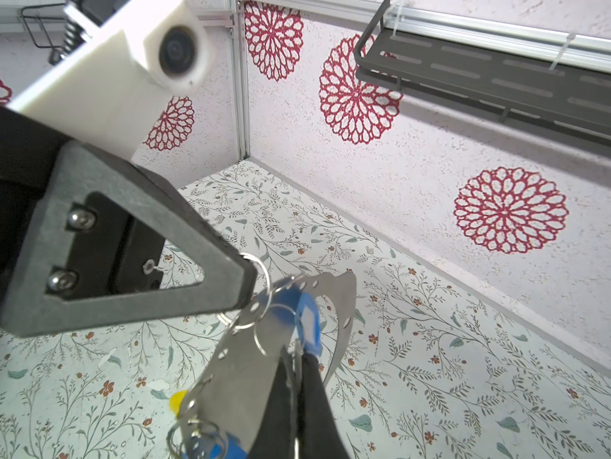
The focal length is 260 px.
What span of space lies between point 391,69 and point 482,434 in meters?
0.532

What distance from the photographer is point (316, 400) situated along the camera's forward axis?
0.072 metres

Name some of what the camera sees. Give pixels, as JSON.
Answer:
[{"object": "blue key tag", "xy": [308, 318]}]

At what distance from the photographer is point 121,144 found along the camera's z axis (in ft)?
0.427

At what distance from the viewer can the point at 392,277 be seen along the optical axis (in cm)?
57.3

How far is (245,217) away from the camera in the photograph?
0.659 m

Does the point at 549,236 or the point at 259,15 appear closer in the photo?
the point at 549,236

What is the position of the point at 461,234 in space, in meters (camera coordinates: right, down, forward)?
(0.341, 0.010, 0.571)

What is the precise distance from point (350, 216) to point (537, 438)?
0.499 metres

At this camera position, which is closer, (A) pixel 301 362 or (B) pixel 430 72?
(A) pixel 301 362

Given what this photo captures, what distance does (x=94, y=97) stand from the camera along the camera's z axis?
10.8 centimetres

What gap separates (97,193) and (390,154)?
0.590 m

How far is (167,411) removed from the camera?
364 millimetres

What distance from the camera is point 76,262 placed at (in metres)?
0.090

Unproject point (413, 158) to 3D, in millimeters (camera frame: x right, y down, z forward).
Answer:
(235, -145, 563)

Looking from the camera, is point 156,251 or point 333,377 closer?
point 156,251

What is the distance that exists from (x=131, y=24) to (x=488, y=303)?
675 millimetres

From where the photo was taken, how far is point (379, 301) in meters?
0.526
